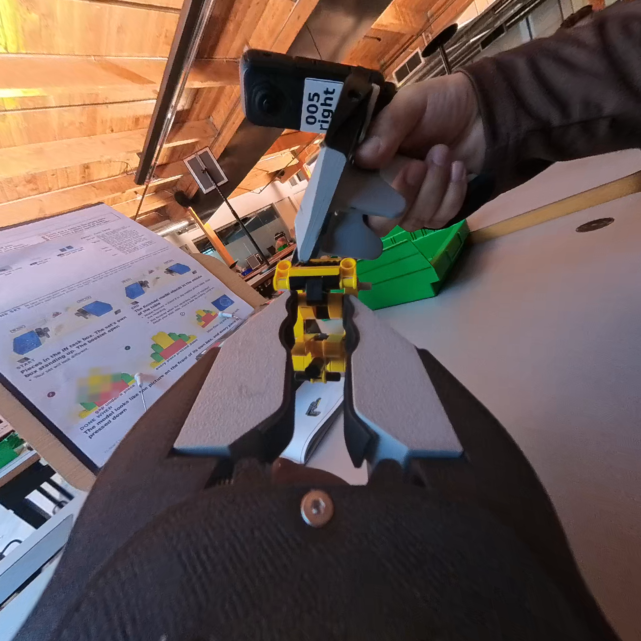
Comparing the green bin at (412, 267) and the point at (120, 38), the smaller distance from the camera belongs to the green bin at (412, 267).
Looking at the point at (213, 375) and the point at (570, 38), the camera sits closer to the point at (213, 375).
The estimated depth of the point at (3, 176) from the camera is one hundred twenty-four inches.
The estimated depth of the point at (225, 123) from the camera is one hundred eighty-eight inches.
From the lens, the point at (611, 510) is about five inches away.
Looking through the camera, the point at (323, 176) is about six inches away.
